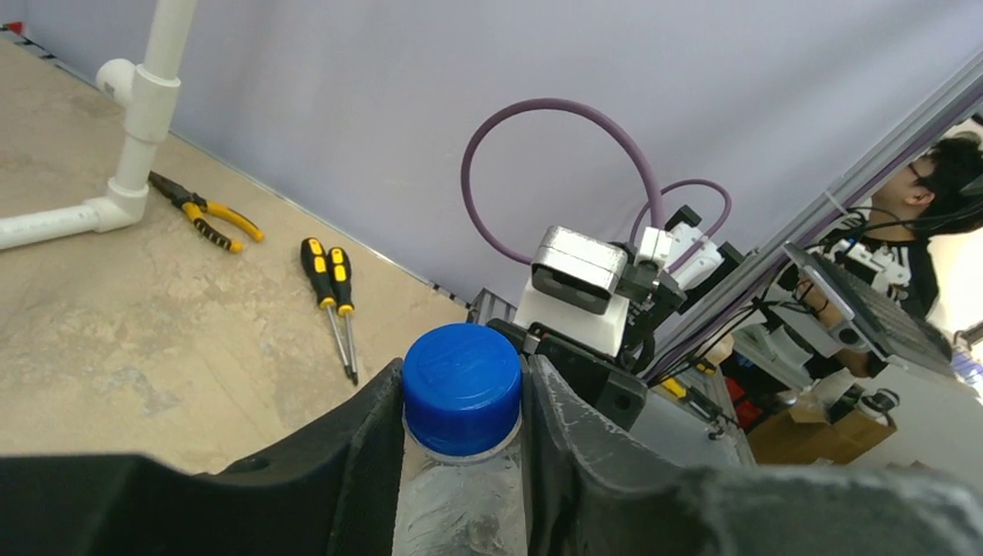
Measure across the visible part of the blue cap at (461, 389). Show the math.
Physical size: about 3.5 cm
Edge pixels: (461, 323), (461, 462)
Apparent size = 462 - 323 = 139 px
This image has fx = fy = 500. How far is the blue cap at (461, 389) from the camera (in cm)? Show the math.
Depth = focal length * physical size / apparent size = 500 * 3.5 / 139 = 12.6 cm
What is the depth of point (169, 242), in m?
0.54
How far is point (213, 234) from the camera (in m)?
0.57
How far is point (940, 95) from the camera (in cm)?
58.0
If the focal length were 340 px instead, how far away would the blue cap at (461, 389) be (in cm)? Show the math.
Depth = focal length * physical size / apparent size = 340 * 3.5 / 139 = 8.6 cm
